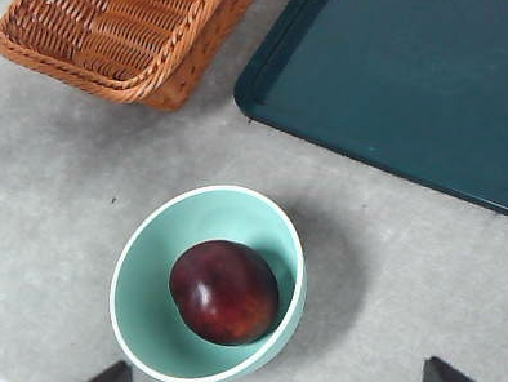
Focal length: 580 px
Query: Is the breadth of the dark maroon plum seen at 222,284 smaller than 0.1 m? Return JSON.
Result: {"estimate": true}
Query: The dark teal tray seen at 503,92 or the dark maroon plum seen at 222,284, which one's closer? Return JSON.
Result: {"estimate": "dark maroon plum"}
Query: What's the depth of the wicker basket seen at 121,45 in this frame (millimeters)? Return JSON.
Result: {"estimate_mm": 504}
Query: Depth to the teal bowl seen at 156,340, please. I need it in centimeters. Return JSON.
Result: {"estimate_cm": 34.6}
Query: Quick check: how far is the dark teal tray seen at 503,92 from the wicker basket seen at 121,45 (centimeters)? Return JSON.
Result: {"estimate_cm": 31.6}
